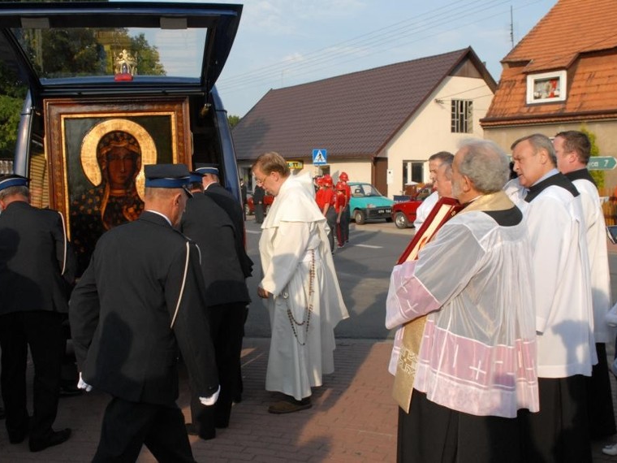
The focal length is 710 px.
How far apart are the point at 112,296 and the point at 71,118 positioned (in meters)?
3.84

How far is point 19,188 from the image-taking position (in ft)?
16.6

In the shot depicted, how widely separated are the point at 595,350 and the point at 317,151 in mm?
22489

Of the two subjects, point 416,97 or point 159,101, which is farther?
point 416,97

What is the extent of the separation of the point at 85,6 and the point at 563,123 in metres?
25.4

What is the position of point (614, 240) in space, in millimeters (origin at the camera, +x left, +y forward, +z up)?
(-1561, 3618, -48)

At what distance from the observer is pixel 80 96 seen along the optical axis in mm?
6665

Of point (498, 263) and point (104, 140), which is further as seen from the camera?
point (104, 140)

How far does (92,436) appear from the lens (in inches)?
208

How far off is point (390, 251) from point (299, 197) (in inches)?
491

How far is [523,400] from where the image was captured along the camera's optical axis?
346 centimetres

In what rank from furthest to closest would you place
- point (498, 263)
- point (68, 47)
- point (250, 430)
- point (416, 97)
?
point (416, 97) > point (68, 47) > point (250, 430) > point (498, 263)

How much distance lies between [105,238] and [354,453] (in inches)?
96.7

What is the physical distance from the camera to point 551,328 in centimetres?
422

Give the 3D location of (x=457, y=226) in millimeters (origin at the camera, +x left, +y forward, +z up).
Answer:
(-683, 3253, 24)

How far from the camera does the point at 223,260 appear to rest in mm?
5414

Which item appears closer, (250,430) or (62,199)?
(250,430)

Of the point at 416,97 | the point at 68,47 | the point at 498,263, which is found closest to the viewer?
the point at 498,263

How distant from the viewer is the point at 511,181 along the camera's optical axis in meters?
5.24

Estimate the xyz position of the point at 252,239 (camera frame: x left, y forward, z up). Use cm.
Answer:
(172, 2191, -24)

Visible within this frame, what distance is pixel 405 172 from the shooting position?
35.0 metres

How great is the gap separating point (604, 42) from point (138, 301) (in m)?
27.7

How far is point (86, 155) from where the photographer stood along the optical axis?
266 inches
